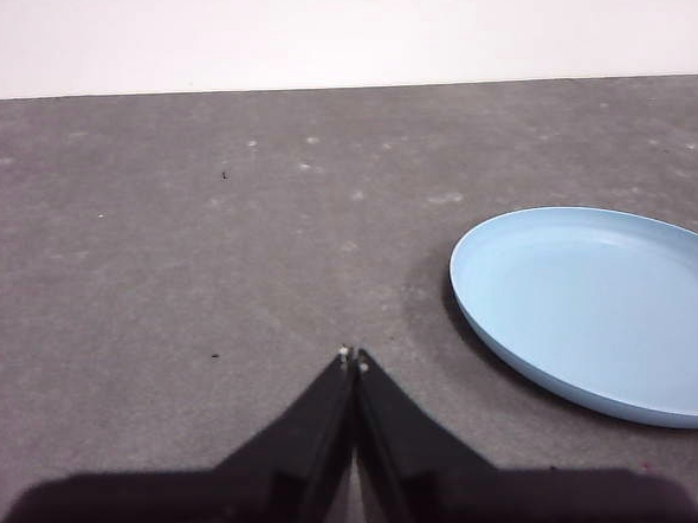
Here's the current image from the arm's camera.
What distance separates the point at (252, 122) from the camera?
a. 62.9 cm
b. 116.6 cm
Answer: a
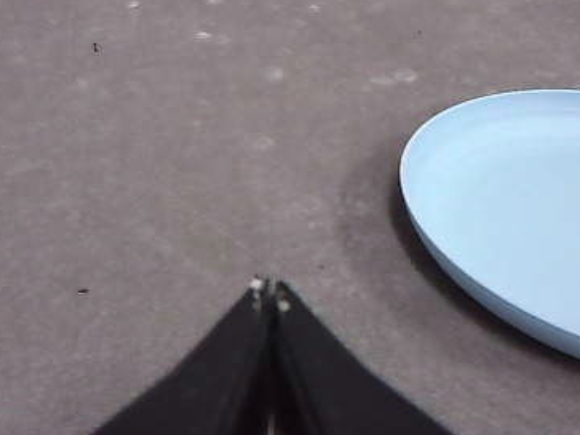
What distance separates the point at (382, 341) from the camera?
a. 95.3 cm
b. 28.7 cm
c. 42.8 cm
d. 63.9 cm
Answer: b
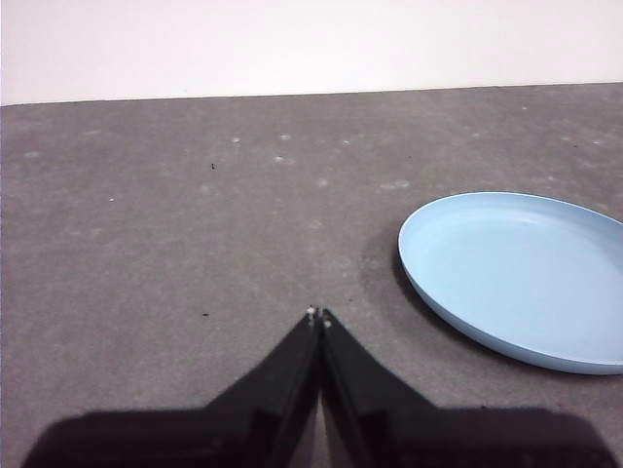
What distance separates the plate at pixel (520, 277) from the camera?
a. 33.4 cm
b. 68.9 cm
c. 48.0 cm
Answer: a
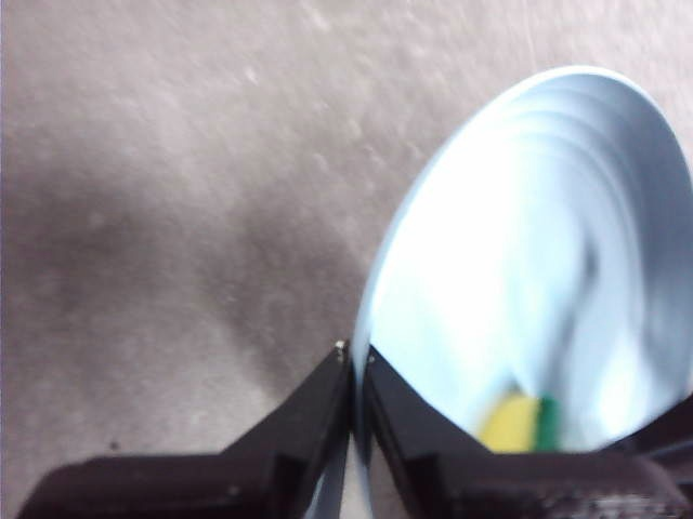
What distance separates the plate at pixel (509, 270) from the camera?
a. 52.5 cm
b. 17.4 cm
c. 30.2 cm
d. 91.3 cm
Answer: b
